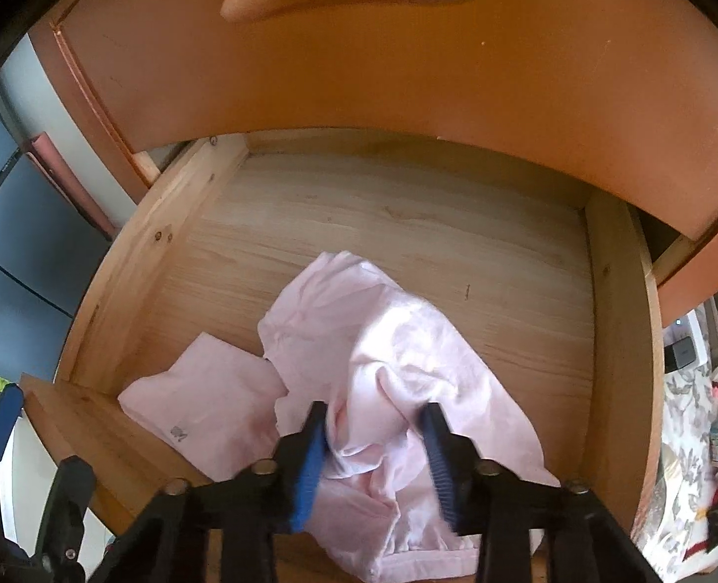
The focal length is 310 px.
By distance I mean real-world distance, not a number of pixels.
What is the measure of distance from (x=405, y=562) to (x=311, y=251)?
0.198 meters

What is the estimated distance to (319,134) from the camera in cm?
25.9

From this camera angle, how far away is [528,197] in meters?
0.227

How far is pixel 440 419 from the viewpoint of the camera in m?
0.093

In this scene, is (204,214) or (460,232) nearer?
(460,232)

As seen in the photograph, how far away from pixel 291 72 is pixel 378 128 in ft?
0.157

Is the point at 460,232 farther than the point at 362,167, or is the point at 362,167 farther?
the point at 362,167

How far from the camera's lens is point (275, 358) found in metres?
0.146

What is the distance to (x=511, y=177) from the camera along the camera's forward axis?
0.228 m

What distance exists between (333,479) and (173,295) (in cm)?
20.1

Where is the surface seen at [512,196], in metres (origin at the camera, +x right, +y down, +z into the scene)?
(0.129, -0.085, 0.229)

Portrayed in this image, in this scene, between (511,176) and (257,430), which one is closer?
(257,430)

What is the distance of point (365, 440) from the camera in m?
0.095

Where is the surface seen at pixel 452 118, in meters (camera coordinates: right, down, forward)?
(0.037, -0.073, 0.107)

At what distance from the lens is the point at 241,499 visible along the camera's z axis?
0.192 feet

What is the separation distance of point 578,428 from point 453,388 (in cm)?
11.1

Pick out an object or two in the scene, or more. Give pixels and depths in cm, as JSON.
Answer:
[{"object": "flat folded pink cloth", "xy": [204, 392], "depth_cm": 15.9}]

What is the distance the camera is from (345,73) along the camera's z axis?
0.337 feet
